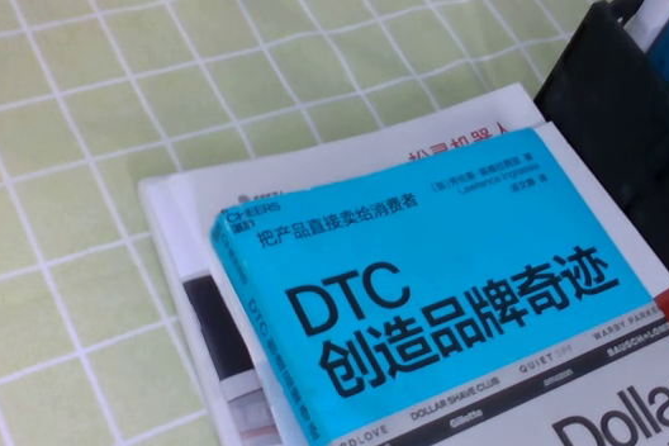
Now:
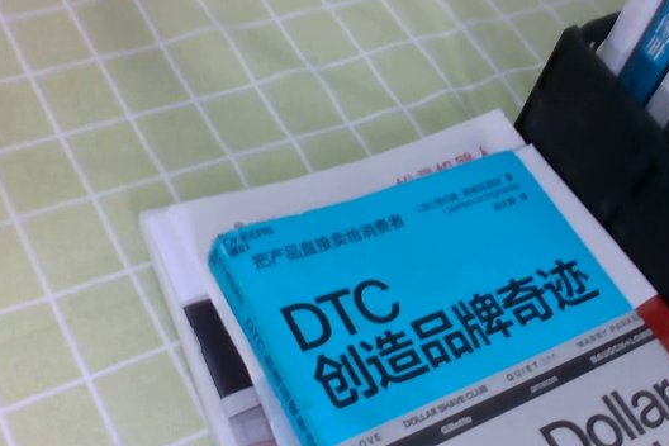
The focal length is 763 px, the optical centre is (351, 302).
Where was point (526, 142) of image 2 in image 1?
[546, 119]
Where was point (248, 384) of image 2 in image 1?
[249, 366]
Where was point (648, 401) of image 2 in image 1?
[665, 397]
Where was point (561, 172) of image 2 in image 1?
[582, 153]
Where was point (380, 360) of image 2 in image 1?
[389, 348]
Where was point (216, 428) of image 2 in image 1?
[214, 409]
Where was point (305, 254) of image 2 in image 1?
[313, 232]
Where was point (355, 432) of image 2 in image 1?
[360, 424]
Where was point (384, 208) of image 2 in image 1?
[397, 186]
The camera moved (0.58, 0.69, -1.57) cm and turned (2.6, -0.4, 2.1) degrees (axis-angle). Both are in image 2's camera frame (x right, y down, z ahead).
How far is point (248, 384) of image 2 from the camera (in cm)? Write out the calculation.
In image 1: (249, 366)
Lens distortion: small
Without the rotation = (249, 366) rotated by (-2.6, 0.4, -2.1) degrees = (257, 405)
Shift in y = 405 - 384 = 21 px
Pixels from centre = 405 - 302 = 103 px
Depth = (focal length · move down - pixels from centre · move ahead) / shift = (763 · 0.69 - 103 · (-1.57)) / 21 = (526.47 - (-161.71)) / 21 = 688.18 / 21 = 32.8 cm
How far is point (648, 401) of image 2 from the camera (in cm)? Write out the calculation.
In image 1: (665, 397)
Lens distortion: small
Without the rotation = (665, 397) rotated by (-2.6, 0.4, -2.1) degrees = (677, 421)
Shift in x = 677 - 648 = 29 px
Pixels from centre = 677 - 351 = 326 px
Depth = (focal length · move right - pixels from centre · move ahead) / shift = (763 · 0.58 - 326 · (-1.57)) / 29 = (442.54 - (-511.82)) / 29 = 954.36 / 29 = 32.9 cm
